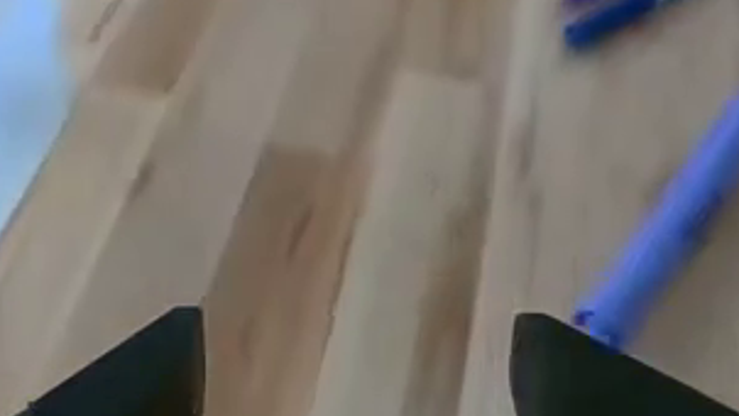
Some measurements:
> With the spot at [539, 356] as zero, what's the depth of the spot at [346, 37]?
The spot at [346, 37] is farther by 244 mm.
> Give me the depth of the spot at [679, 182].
It's about 277 mm away.
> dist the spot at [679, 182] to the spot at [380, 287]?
They're about 107 mm apart.
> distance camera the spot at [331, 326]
Somewhere near 259 mm.
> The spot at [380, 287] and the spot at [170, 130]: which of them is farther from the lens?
The spot at [170, 130] lies farther out.
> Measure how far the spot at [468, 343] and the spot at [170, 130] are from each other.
It's about 144 mm.
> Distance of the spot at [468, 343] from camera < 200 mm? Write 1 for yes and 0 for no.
0
